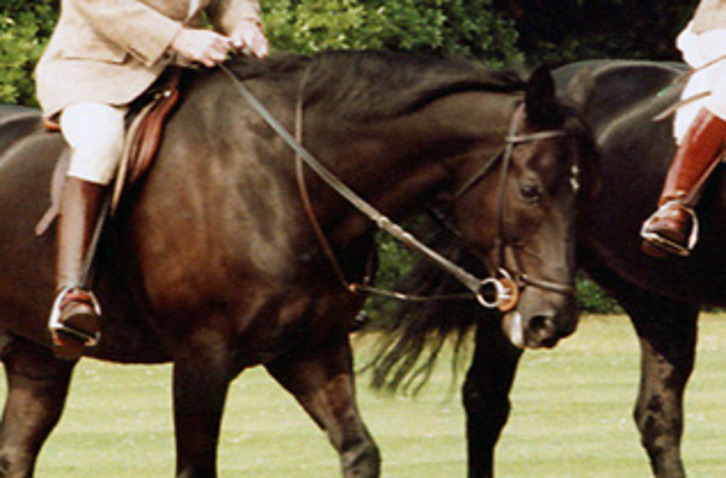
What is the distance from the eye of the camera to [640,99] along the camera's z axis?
18.9 m

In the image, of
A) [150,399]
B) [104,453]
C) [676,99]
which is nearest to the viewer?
[676,99]

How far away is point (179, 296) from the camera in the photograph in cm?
1403

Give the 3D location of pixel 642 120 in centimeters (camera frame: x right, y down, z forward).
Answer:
(118, -50, 1840)

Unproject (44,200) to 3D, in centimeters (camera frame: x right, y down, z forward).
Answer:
(-110, -13, 1504)

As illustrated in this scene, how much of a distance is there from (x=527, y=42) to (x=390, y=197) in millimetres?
40919

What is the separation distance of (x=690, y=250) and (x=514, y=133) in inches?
158

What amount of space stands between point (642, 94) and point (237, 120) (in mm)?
5025

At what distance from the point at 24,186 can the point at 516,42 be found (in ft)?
122

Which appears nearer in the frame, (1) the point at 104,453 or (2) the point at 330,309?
(2) the point at 330,309

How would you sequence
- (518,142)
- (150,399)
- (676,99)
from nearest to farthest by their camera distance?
(518,142) < (676,99) < (150,399)

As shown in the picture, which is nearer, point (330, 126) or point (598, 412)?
point (330, 126)

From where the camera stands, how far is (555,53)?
5384cm

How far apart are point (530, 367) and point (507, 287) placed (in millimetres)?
30183

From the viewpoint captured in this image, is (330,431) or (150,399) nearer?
(330,431)

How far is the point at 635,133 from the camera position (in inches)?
723

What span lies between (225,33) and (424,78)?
5.79 feet

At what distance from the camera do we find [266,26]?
41186 mm

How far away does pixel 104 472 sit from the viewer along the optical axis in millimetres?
27549

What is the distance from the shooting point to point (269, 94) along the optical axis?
14.3 m

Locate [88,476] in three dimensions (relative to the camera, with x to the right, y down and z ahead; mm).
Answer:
(-1710, 1482, 27113)

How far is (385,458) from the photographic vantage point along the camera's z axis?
28.6 meters

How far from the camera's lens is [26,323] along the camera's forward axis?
49.6 feet
